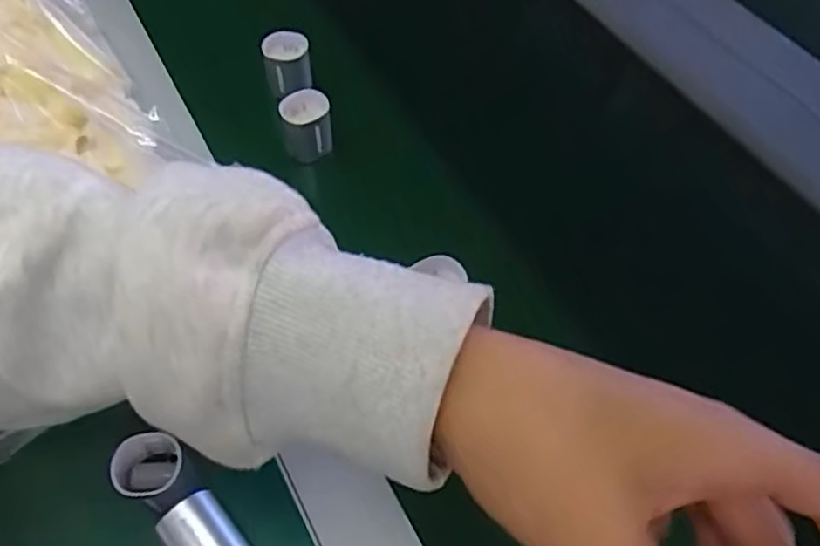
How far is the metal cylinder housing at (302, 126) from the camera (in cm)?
43.7
